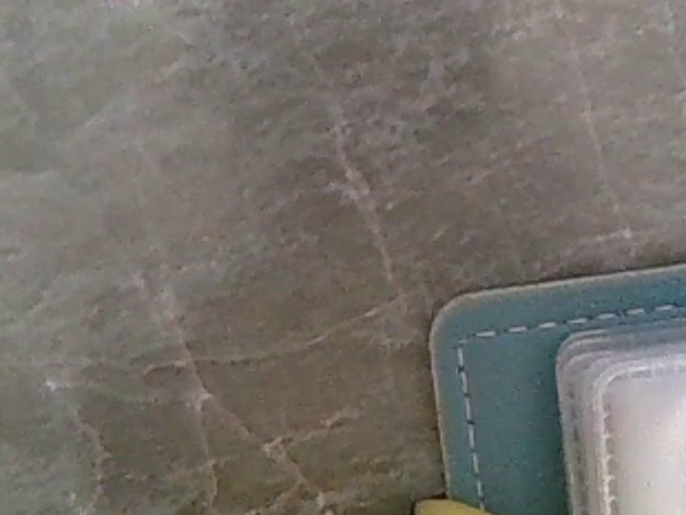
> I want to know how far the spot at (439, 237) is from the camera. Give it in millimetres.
87
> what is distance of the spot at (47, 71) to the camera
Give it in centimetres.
8.3
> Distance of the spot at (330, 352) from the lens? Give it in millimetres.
89
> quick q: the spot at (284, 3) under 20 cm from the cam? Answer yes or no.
yes
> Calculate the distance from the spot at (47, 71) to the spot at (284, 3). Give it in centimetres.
2.3
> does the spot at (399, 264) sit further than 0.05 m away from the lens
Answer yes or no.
yes
